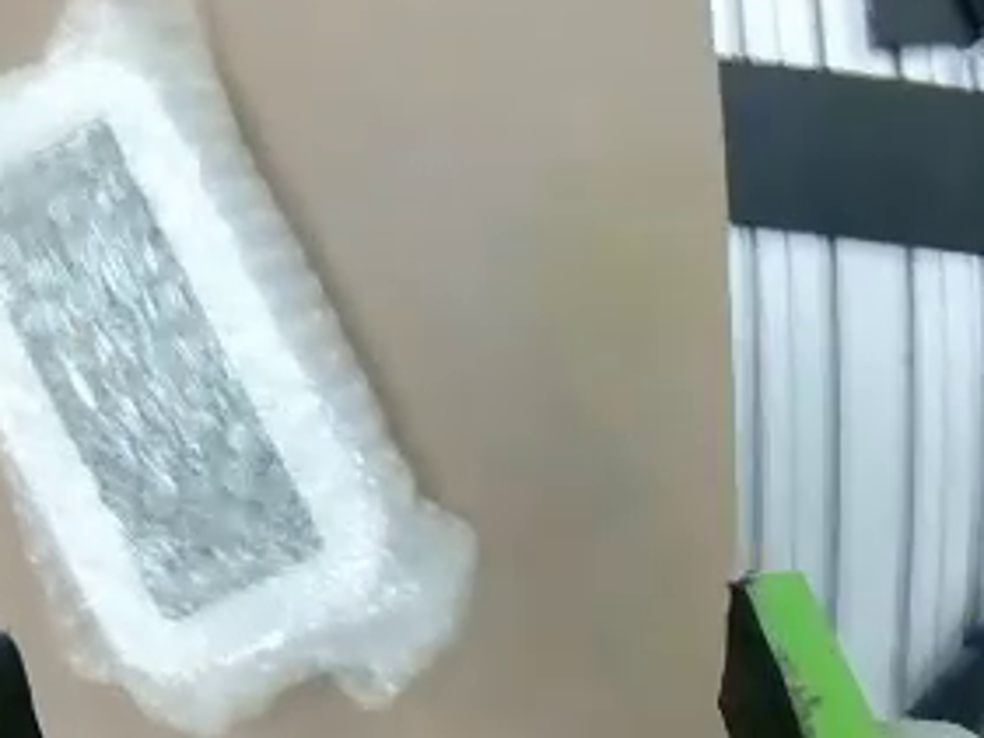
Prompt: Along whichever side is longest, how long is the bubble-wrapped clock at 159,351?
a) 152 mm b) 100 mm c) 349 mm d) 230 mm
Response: a)

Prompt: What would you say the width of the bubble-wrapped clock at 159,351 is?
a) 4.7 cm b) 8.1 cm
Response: b)

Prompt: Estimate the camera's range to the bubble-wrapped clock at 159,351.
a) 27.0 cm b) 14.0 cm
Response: a)

